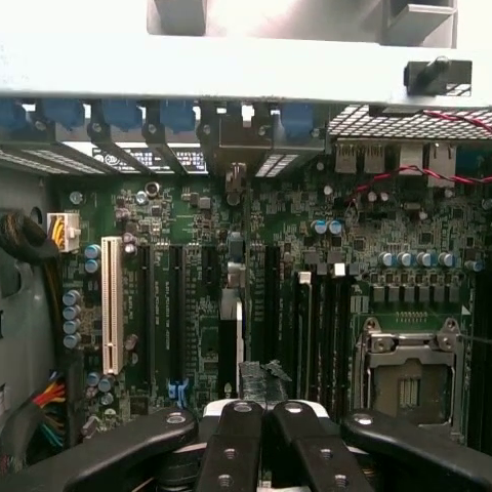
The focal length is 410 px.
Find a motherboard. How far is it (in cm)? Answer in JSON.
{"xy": [328, 276], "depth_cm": 25.8}
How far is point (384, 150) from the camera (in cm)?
24.7
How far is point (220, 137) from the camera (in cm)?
15.1
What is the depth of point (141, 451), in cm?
8.8
